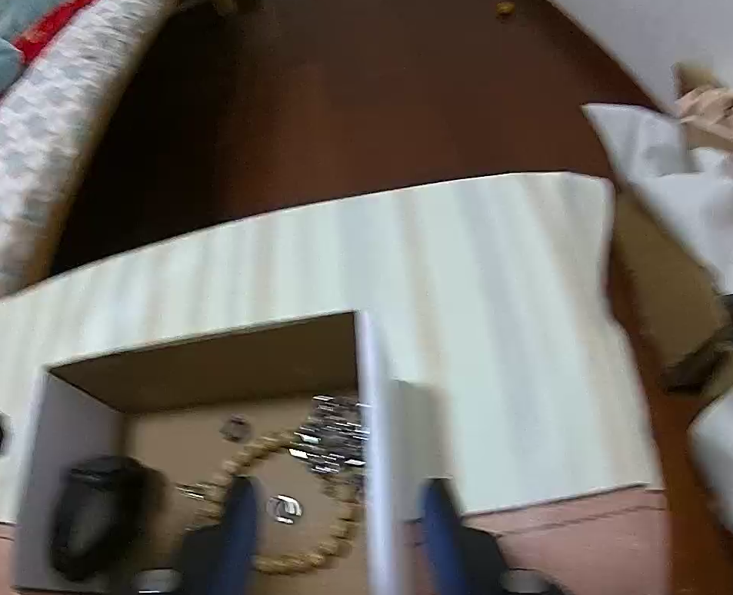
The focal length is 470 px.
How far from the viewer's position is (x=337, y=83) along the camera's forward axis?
47.83 inches

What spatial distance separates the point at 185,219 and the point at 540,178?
35.65 inches

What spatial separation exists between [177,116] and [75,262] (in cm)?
56.4

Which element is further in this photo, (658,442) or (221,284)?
(658,442)

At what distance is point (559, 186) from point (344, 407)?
0.207 metres

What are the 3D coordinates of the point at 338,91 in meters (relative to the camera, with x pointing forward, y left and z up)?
(1.188, 0.069, 0.555)

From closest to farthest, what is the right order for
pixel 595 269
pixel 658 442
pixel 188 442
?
pixel 188 442 < pixel 595 269 < pixel 658 442

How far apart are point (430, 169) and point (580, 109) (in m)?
0.426

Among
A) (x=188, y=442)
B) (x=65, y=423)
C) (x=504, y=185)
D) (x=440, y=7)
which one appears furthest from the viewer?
(x=440, y=7)

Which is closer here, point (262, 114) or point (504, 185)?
point (504, 185)

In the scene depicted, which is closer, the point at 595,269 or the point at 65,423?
the point at 65,423

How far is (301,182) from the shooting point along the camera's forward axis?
101.0 cm

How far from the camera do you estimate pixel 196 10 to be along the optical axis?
72.30 inches

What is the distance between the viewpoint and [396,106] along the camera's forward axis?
43.28 inches

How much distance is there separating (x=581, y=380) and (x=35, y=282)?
24.15 inches

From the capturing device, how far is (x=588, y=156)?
2.973ft

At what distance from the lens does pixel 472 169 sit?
936 millimetres

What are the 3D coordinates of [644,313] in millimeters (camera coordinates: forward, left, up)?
(609, -405, -9)

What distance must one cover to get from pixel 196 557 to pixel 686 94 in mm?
839

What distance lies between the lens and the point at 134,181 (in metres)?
1.173

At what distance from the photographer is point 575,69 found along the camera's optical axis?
108.9 centimetres

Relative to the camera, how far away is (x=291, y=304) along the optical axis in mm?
280

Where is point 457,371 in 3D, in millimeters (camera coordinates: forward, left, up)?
(237, -46, -37)
